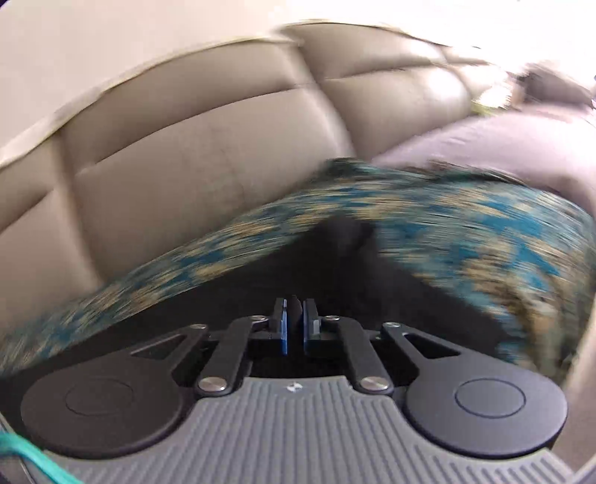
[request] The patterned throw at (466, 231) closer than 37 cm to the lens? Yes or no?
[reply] Yes
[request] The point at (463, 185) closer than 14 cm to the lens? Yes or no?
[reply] No
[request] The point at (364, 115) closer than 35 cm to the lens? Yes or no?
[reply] No
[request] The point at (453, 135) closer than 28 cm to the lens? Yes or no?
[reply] No
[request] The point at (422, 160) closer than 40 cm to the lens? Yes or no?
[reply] No
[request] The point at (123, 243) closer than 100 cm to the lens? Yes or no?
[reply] Yes
